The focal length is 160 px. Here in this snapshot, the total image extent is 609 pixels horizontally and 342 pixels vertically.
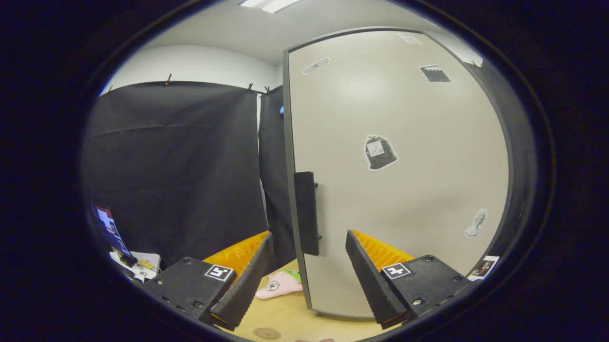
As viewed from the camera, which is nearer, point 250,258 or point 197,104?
point 250,258

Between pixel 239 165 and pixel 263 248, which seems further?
pixel 239 165

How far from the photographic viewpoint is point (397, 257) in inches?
3.07

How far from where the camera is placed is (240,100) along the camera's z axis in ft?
2.57

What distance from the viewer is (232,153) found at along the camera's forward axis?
780mm

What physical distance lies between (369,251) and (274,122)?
91.6 centimetres

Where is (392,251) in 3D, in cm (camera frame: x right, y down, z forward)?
(6.4, 6.5, 8.7)

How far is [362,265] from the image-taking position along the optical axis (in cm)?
8.7

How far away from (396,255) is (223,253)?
125 mm

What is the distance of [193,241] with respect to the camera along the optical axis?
63.6 cm

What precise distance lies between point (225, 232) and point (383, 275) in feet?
3.01

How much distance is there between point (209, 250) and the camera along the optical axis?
683 mm

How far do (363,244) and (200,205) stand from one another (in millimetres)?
854

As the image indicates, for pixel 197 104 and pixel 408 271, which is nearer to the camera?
pixel 408 271

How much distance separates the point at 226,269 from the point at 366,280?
0.09 meters

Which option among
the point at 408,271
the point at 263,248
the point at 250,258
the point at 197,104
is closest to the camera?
the point at 408,271

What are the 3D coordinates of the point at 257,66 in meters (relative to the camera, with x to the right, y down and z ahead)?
(-0.573, -1.442, 1.293)

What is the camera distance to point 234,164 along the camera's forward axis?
2.591 ft

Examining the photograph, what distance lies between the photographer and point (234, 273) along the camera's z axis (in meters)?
0.06

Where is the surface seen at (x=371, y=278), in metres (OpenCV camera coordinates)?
(0.040, 0.073, 0.068)

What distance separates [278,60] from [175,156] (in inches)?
65.66

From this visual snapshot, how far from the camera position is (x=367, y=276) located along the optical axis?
0.243 feet

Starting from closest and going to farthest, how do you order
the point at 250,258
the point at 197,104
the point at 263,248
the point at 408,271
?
the point at 408,271 < the point at 250,258 < the point at 263,248 < the point at 197,104
